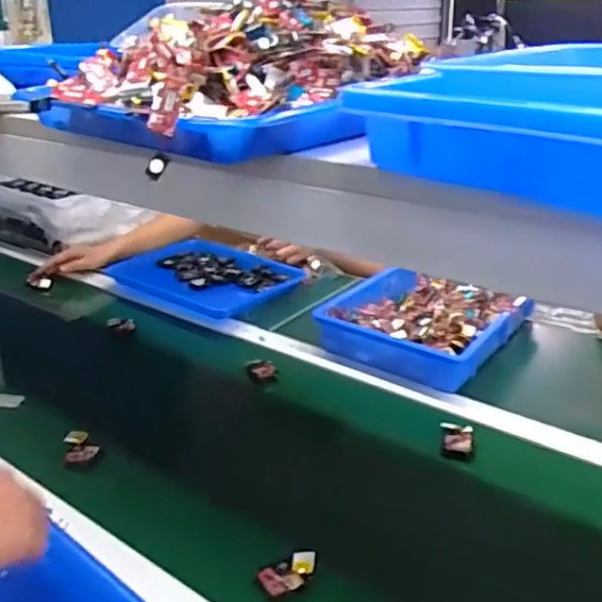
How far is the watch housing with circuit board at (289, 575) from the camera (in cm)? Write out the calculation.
Edges: (257, 585), (316, 556)
Physical size ~ 6.2 cm
Size in pixels = sqrt((316 - 257)**2 + (585 - 556)**2) = 66 px
Focal length ~ 650 px
Distance = focal length * physical size / size in pixels = 650 * 6.2 / 66 = 61.1 cm
